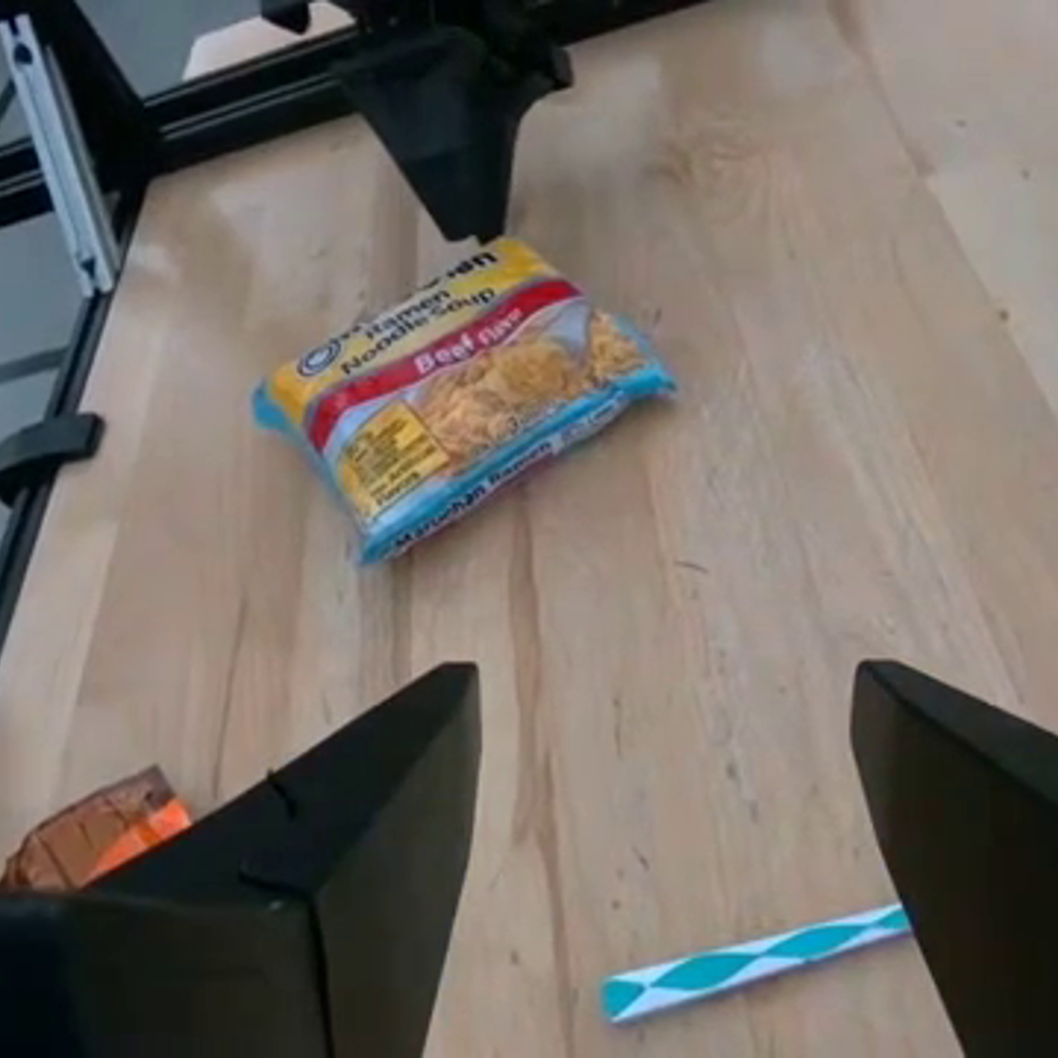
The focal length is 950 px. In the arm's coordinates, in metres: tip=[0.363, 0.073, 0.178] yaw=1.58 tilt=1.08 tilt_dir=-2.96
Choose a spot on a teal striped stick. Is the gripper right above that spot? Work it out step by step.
Teal striped stick: at (759, 965)
Spot straight below the gripper: (824, 1033)
Error right in the picture ~ -0.013 m
Error up in the picture ~ 0.014 m
Picture right, in the arm's axes = (cos(yaw), sin(yaw)) = (cos(1.58), sin(1.58)) = (-0.009, 1.000)
Picture up, in the arm's axes = (-sin(yaw), cos(yaw)) = (-1.000, -0.009)
Move = error right * picture right + error up * picture up = -0.013 * (-0.009, 1.000) + 0.014 * (-1.000, -0.009) = (-0.014, -0.013) m
New position = tip + move = (0.363, 0.073) + (-0.014, -0.013) = (0.349, 0.060) m
Distance to move = sqrt((-0.014)**2 + (-0.013)**2) = 0.019 m
Lined up (within 0.02 m)? 0.019 < 0.02, so yes
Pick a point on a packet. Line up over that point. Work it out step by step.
Packet: at (465, 389)
Spot straight below the gripper: (824, 1033)
Error right in the picture ~ -0.089 m
Error up in the picture ~ 0.210 m
Picture right, in the arm's axes = (cos(yaw), sin(yaw)) = (cos(1.58), sin(1.58)) = (-0.009, 1.000)
Picture up, in the arm's axes = (-sin(yaw), cos(yaw)) = (-1.000, -0.009)
Move = error right * picture right + error up * picture up = -0.089 * (-0.009, 1.000) + 0.210 * (-1.000, -0.009) = (-0.209, -0.091) m
New position = tip + move = (0.363, 0.073) + (-0.209, -0.091) = (0.154, -0.018) m
Distance to move = sqrt((-0.209)**2 + (-0.091)**2) = 0.228 m
Already lined up (within 0.02 m)? 0.228 >= 0.02, so no
